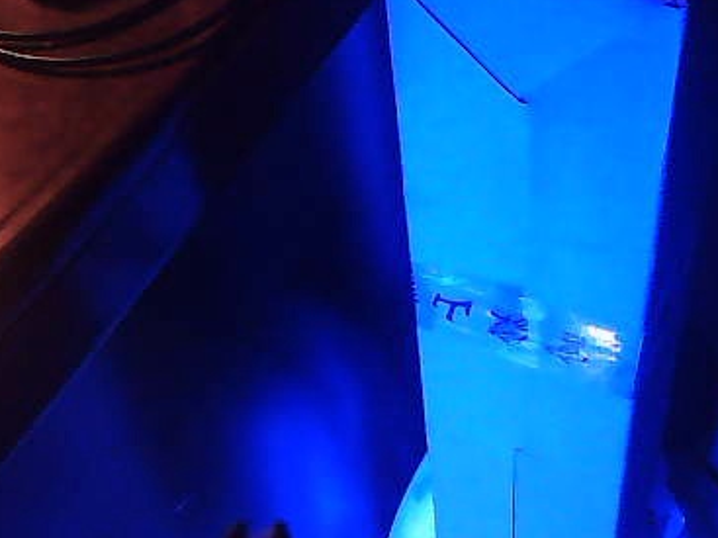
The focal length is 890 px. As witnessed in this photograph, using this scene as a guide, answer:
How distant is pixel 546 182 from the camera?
0.37m

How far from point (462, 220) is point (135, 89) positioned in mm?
157

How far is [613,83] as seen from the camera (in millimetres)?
325

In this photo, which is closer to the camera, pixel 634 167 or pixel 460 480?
pixel 634 167

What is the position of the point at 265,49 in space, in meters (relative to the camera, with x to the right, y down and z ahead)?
(-0.043, -0.101, 0.401)

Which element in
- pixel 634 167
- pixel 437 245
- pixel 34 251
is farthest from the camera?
pixel 437 245

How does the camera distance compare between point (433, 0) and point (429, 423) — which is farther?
point (429, 423)

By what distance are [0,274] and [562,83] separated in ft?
0.70

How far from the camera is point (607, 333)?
1.357ft

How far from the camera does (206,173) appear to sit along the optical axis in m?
0.38

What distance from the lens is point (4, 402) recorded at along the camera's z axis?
295 mm

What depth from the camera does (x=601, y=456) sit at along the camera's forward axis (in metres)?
0.47

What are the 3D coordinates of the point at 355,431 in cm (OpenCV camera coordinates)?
(-0.4, 14.4, 81.2)

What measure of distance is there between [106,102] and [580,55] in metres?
0.18

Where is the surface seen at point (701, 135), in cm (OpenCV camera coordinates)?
(15.4, -6.0, 40.2)

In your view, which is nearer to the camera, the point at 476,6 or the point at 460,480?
the point at 476,6

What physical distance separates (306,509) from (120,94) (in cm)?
47.5

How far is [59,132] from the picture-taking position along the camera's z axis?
339 millimetres

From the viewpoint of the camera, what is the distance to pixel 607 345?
1.373 feet

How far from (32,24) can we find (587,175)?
0.851ft

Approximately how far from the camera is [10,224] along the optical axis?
0.30 metres

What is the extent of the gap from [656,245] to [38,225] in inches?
9.46

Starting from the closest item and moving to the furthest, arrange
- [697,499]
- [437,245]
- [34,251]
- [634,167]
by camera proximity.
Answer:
1. [34,251]
2. [634,167]
3. [437,245]
4. [697,499]
